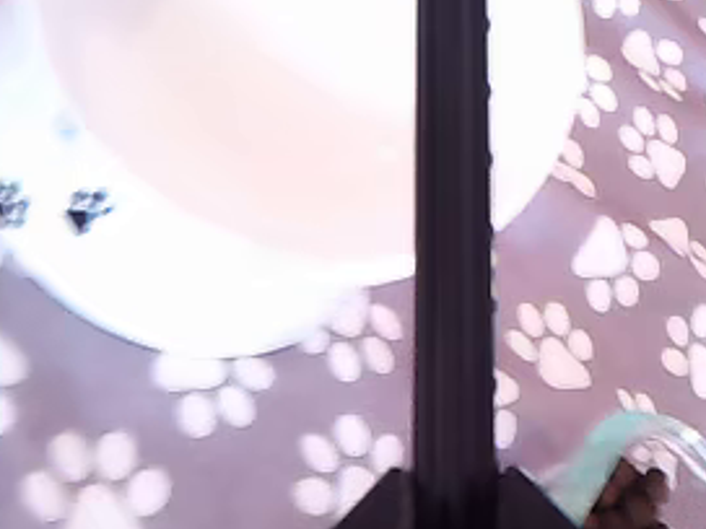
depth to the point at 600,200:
0.401 meters
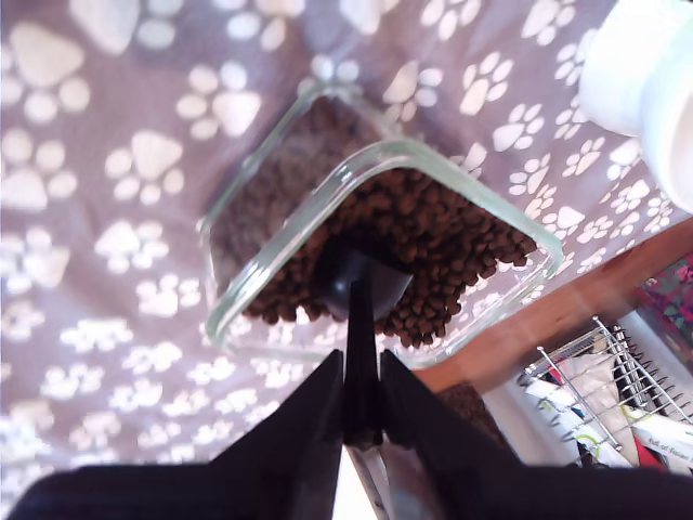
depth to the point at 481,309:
0.310 meters
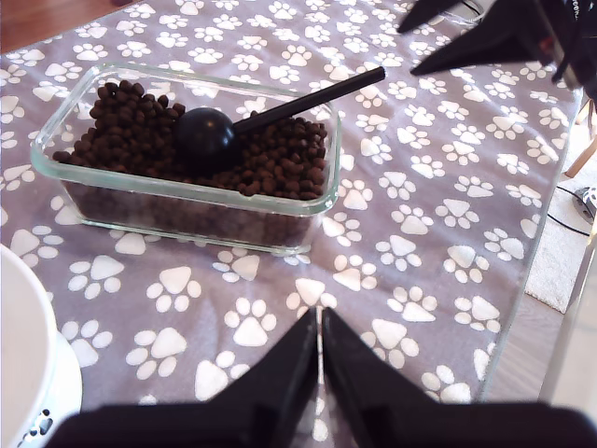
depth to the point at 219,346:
0.249 meters
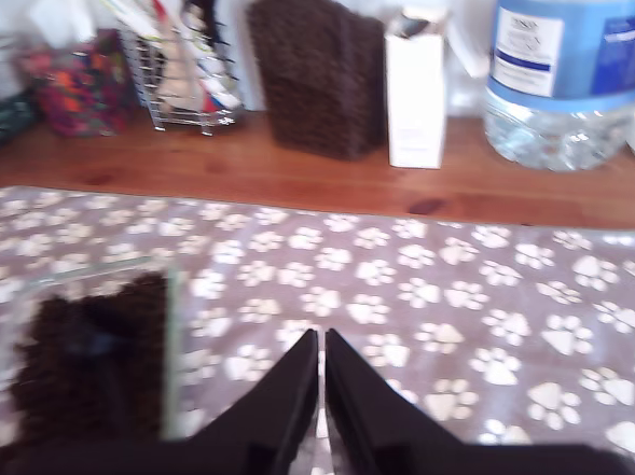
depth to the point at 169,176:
0.608 meters
